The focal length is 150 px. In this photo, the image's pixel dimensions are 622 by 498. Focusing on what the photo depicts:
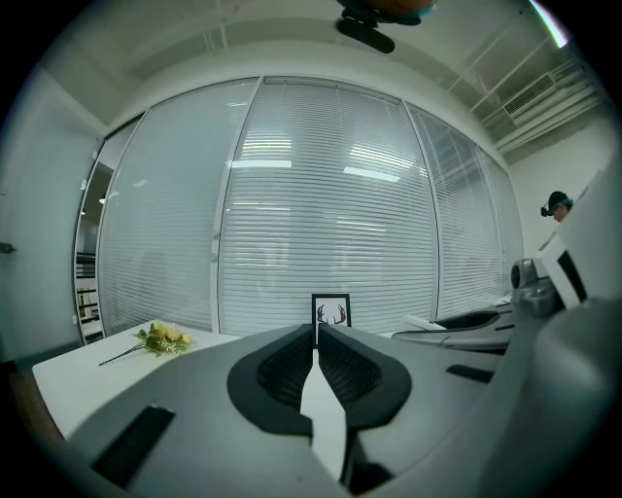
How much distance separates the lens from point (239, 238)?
57.6 cm

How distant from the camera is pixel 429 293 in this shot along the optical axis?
2.107 ft

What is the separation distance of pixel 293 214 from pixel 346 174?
0.326m

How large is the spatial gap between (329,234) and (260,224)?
294 millimetres

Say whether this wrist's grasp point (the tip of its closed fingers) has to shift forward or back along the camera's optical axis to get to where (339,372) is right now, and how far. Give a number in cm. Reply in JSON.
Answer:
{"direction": "back", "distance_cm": 3.5}

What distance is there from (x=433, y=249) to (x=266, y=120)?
3.810 ft

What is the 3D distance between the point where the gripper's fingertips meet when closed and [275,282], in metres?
0.498

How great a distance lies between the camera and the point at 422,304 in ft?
2.076

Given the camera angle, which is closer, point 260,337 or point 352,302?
point 260,337

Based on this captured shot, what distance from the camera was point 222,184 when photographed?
22.68 inches

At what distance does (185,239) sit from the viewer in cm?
54.3

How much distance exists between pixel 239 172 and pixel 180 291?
2.012 ft

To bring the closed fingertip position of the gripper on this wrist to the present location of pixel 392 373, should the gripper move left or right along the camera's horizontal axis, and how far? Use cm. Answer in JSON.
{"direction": "right", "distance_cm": 2.5}

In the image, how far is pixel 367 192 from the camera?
651 mm

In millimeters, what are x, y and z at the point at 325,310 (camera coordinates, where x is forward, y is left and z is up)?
(546, -50, -235)

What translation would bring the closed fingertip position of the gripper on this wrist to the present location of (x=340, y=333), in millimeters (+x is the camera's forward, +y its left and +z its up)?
(-22, -11, -1)

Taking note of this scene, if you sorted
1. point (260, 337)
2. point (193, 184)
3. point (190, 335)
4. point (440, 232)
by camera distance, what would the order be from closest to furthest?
point (260, 337), point (190, 335), point (193, 184), point (440, 232)

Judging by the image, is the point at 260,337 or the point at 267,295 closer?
the point at 260,337

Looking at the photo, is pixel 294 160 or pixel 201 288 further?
pixel 294 160

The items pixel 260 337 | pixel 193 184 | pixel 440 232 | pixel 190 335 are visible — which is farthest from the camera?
pixel 440 232

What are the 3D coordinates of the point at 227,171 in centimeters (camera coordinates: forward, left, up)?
(58.5, 39.4, 36.9)

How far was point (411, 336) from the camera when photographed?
109mm

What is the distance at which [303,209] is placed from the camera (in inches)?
24.15

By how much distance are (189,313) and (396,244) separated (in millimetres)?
1014

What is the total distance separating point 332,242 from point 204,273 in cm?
56.7

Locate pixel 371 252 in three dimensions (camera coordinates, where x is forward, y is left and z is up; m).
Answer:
(0.627, -0.265, -0.009)

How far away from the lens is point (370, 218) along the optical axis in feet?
2.100
